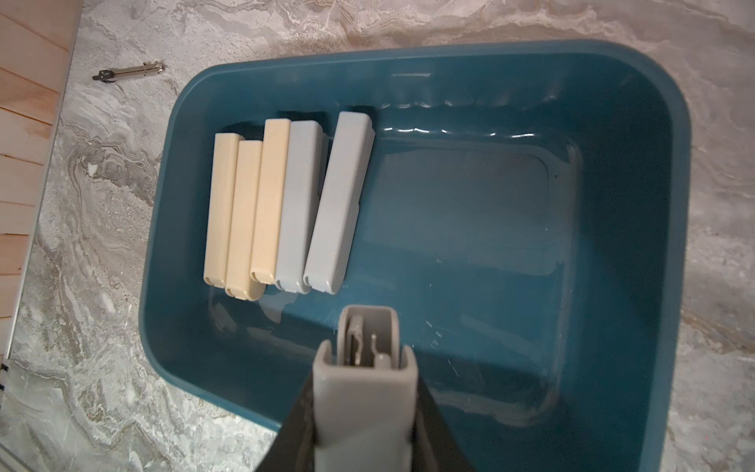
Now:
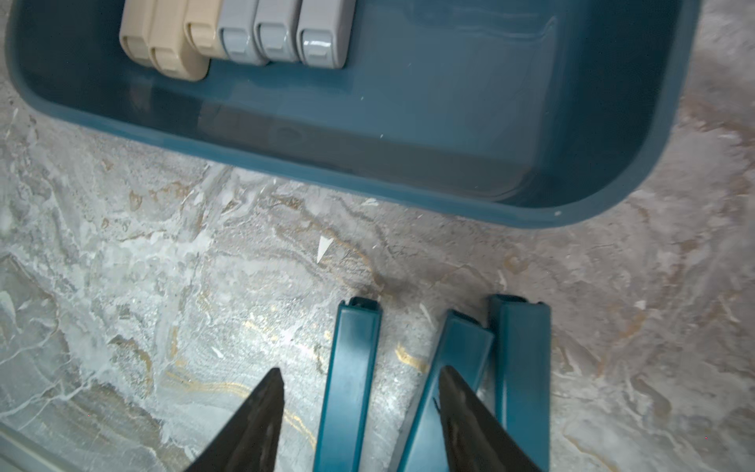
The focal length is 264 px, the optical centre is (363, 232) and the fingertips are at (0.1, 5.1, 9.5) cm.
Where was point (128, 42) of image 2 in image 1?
[209, 280]
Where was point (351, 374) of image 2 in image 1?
out of view
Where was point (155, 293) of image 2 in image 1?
[243, 465]
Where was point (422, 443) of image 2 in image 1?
out of view
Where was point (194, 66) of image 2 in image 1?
[257, 292]
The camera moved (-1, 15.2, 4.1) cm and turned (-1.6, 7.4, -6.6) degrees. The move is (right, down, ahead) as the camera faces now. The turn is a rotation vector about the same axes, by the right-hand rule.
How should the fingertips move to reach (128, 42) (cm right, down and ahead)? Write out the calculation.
In image 1: (209, 280)
Lens distortion: small
With the camera's turn undone = (209, 280) rotated by (1.6, -7.4, 6.6) degrees = (155, 255)
Disparity in y = 255 - 42 = 213 px
Pixels from centre = 255 - 232 = 23 px
Depth = (focal length × move down - pixels from centre × move ahead) / disparity = (264 × 15.2 - 23 × 4.1) / 213 = (4012.8 - 94.3) / 213 = 3918.5 / 213 = 18.4 cm
Right of the camera ≈ -16.4 cm
Down from the camera ≈ -12.4 cm
From the fingertips = (right, down, depth) - fingertips = (-16.4, -12.4, 18.4) - (0.1, 5.1, 9.5) = (-16.5, -17.5, 8.9) cm
Between the fingers? no
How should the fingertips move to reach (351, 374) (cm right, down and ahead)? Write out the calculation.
In image 1: out of view, so can't triangulate
Depth ≈ 15.6 cm
Right of the camera ≈ -0.7 cm
Down from the camera ≈ 7.8 cm
From the fingertips = (right, down, depth) - fingertips = (-0.7, 7.8, 15.6) - (0.1, 5.1, 9.5) = (-0.8, 2.7, 6.1) cm
Between the fingers? no
